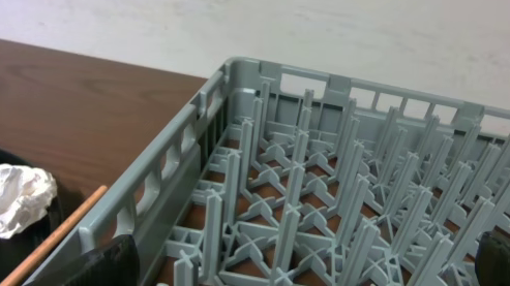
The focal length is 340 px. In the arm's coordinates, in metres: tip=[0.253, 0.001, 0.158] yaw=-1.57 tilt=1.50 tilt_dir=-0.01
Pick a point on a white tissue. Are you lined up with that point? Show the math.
White tissue: at (16, 187)
Going straight down, the gripper lands: below the image
Gap right in the image ≈ -0.215 m
Gap up in the image ≈ 0.143 m
Image right, in the arm's axes = (cos(yaw), sin(yaw)) = (cos(-1.57), sin(-1.57)) = (0.001, -1.000)
Image up, in the arm's axes = (-sin(yaw), cos(yaw)) = (1.000, 0.001)
Move = gap right × image right + gap up × image up = -0.215 × (0.001, -1.000) + 0.143 × (1.000, 0.001) = (0.143, 0.215) m
Goal = tip + move = (0.253, 0.001) + (0.143, 0.215) = (0.396, 0.216) m
Length of the move = √(0.143² + 0.215²) = 0.258 m
Lined up (within 0.02 m)? 0.258 ≥ 0.02, so no
